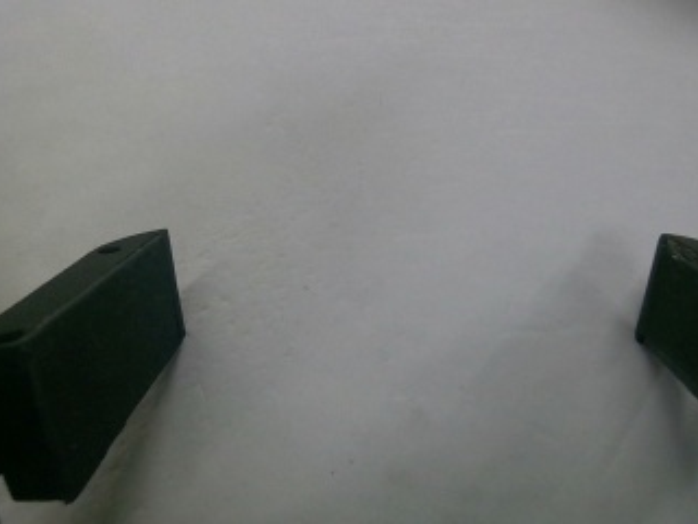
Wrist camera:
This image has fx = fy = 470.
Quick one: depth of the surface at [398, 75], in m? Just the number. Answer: 0.125
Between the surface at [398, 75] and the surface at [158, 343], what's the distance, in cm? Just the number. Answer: 9.1
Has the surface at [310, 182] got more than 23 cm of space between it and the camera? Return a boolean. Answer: false
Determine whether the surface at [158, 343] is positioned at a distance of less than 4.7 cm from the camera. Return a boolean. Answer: false
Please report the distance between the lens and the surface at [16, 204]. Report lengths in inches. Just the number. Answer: 4.4
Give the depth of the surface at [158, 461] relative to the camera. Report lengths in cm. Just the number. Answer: 8.7
